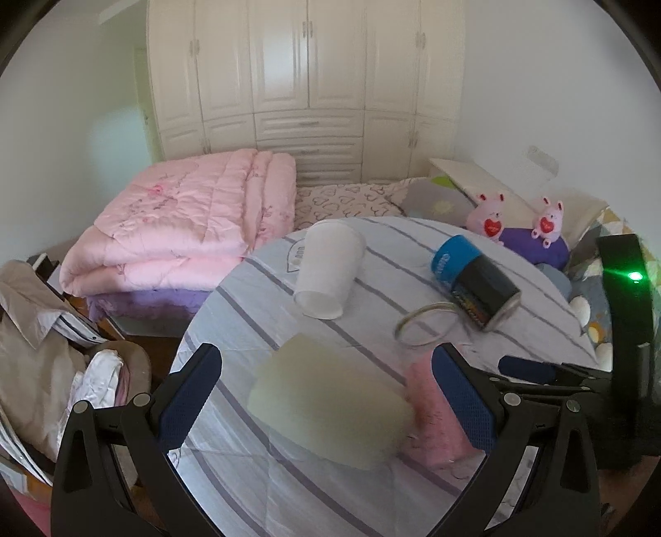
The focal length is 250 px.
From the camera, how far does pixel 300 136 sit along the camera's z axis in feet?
5.46

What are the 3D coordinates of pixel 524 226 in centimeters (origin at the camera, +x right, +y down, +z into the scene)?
(91.1, -20.7, 88.3)

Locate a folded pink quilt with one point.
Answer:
[181, 231]

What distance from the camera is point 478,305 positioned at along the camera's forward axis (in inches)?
9.32

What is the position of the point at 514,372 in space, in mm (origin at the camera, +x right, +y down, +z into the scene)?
(165, 87, 163)

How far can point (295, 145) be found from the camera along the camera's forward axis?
1.71 metres

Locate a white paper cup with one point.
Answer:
[328, 269]

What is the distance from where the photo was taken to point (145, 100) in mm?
2053

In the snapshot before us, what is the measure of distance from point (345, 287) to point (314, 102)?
5.695 feet

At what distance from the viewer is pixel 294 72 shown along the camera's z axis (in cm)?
133.7

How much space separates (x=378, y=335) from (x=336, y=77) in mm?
1806

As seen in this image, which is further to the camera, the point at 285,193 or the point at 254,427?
the point at 285,193

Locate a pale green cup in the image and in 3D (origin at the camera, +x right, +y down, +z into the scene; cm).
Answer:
(330, 409), at (0.3, 8.4, 14.0)

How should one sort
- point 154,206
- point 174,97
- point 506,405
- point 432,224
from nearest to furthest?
point 506,405 → point 432,224 → point 154,206 → point 174,97

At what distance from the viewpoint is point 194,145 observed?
160.2 cm

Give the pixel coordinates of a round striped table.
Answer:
(255, 488)

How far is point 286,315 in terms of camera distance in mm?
271

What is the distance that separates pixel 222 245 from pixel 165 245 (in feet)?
0.64

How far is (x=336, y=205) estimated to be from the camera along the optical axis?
1.32m

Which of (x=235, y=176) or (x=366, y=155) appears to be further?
(x=366, y=155)

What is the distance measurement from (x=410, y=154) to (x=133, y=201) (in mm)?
1902
